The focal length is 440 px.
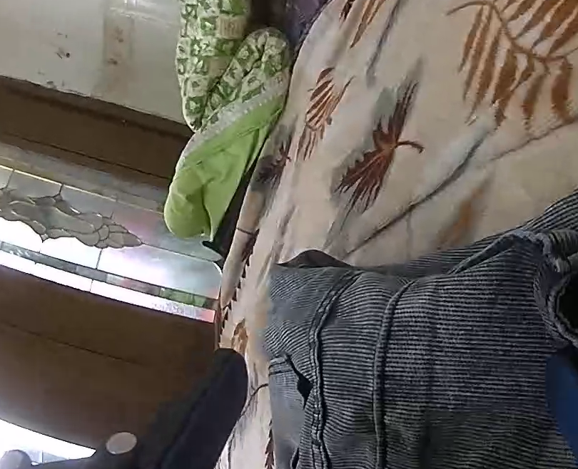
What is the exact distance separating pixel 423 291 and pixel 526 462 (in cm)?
6.6

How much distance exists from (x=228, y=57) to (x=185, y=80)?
119mm

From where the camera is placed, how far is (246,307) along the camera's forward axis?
0.664 metres

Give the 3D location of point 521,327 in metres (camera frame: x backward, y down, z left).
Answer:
(-0.107, 0.026, -0.063)

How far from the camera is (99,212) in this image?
1239 millimetres

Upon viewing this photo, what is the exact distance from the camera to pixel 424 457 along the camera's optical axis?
0.122 m

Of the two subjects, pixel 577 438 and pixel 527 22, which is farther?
pixel 527 22

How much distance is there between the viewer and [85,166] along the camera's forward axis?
4.149ft

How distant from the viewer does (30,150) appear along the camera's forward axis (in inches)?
48.09

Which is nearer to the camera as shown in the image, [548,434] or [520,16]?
[548,434]

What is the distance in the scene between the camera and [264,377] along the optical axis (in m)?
0.436

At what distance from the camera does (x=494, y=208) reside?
17.0 cm

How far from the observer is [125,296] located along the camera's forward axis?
117.9cm

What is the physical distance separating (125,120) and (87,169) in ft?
0.685

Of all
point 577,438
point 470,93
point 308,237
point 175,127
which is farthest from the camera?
point 175,127

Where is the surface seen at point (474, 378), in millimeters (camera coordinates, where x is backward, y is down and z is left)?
(-116, 43, -53)

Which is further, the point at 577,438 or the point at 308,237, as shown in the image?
the point at 308,237

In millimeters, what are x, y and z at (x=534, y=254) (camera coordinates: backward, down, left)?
(-106, 6, -66)

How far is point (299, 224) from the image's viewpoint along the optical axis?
18.65 inches

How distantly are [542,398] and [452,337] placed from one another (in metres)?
0.035

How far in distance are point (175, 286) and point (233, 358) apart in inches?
46.53

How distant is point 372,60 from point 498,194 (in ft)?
0.920

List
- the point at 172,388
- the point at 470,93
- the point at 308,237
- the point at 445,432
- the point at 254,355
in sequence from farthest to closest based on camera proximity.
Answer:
the point at 172,388, the point at 254,355, the point at 308,237, the point at 470,93, the point at 445,432
